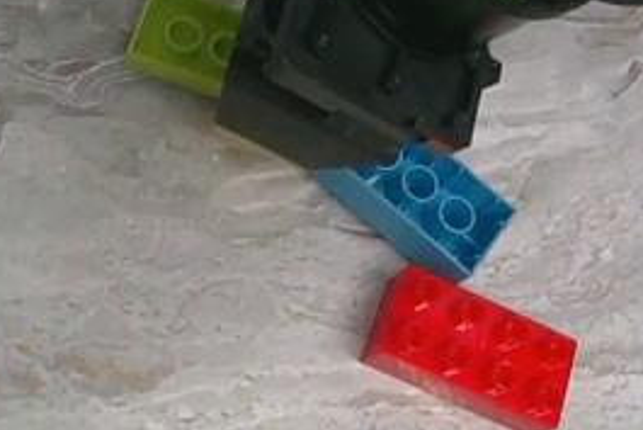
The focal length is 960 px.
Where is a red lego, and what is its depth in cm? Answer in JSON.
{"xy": [454, 343], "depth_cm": 30.2}
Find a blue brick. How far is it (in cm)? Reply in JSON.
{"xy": [428, 202], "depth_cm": 31.9}
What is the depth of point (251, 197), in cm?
32.4
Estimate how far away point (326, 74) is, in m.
0.23
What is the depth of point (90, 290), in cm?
29.8
